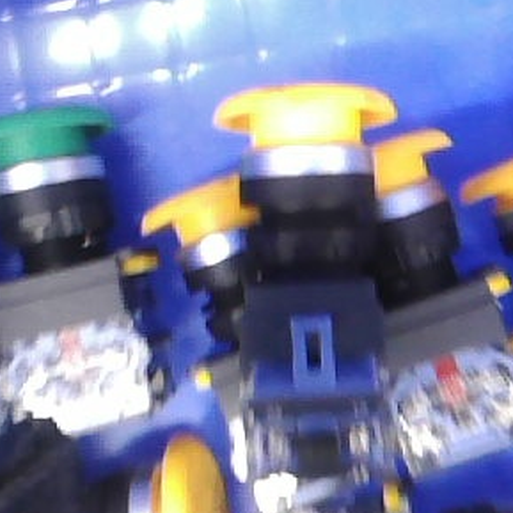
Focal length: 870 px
Query: If someone said the green-capped button seen at (45, 134) is to the right of the yellow button seen at (313, 112) in this photo, would they be right?
Result: No
Query: Would pulling the yellow button seen at (313, 112) toward the green-capped button seen at (45, 134) mean dragging it to the left in the image?
Result: Yes
